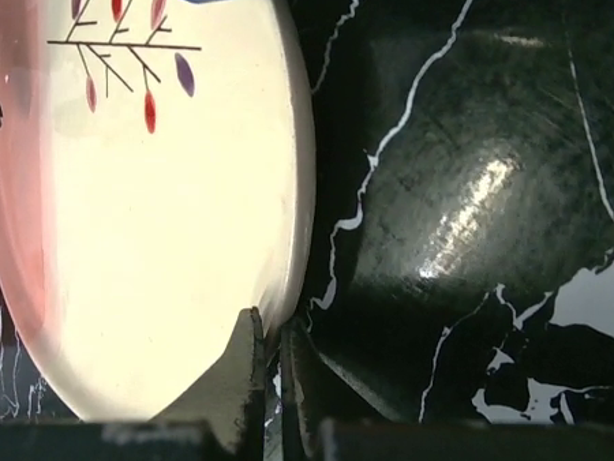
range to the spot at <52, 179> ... 22.6 cm
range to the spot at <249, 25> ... 14.4 cm
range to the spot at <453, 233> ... 12.3 cm
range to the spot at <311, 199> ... 13.9 cm
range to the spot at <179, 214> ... 17.2 cm
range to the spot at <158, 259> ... 18.2 cm
